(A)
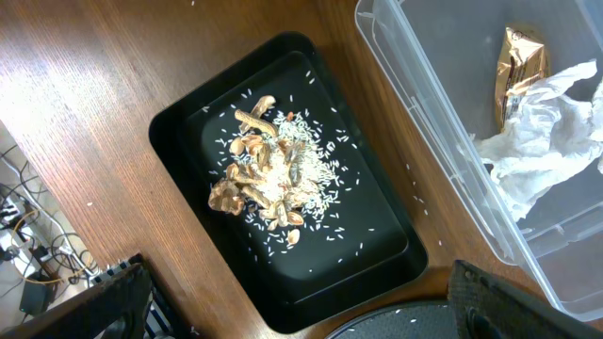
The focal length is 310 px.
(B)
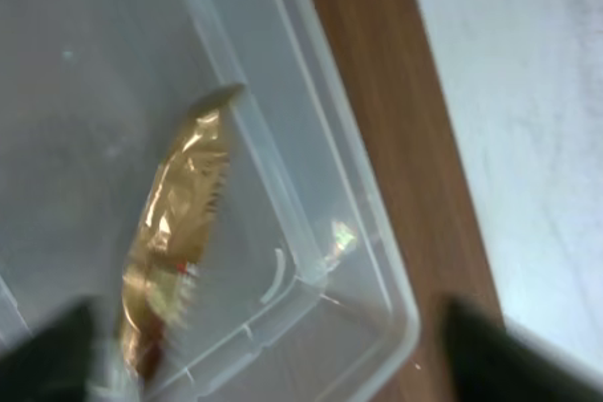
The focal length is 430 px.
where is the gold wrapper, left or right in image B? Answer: left
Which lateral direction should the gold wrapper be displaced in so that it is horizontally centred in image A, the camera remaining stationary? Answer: left
